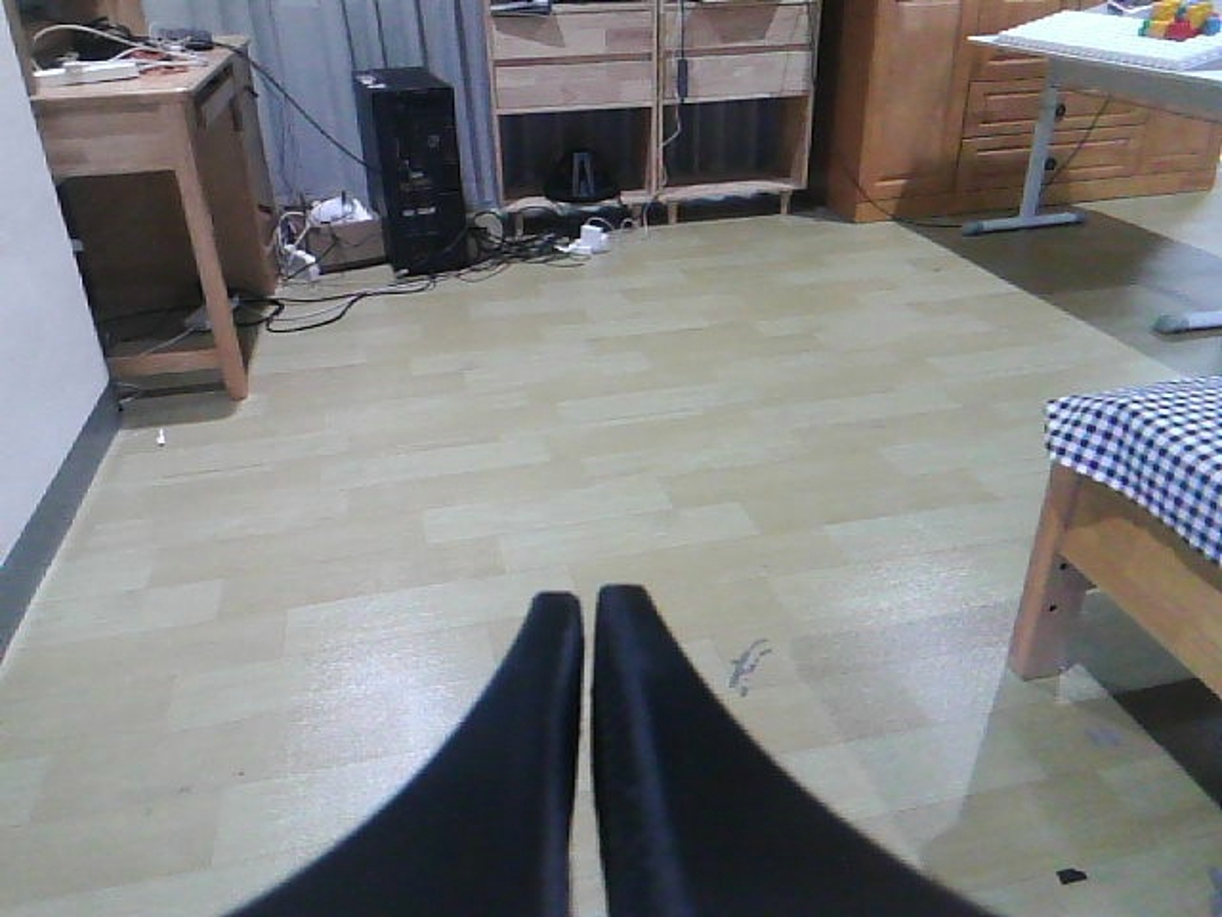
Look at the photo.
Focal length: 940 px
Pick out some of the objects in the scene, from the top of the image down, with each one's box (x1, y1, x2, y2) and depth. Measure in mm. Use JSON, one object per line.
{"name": "gray curtain", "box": [143, 0, 496, 208], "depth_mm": 3380}
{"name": "wooden cabinet", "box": [825, 0, 1222, 220], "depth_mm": 3398}
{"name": "wooden cabinet", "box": [487, 0, 819, 218], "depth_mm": 3370}
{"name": "wooden desk", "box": [32, 50, 277, 399], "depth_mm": 2162}
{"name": "white power strip", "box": [34, 61, 139, 88], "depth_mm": 2070}
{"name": "black computer tower", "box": [353, 67, 470, 275], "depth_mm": 2899}
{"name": "black bag", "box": [544, 149, 621, 204], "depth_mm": 3459}
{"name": "white power strip", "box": [281, 245, 321, 283], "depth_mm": 3138}
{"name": "white power strip", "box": [183, 296, 241, 332], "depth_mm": 2741}
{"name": "checkered cloth", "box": [1046, 376, 1222, 564], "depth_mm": 1070}

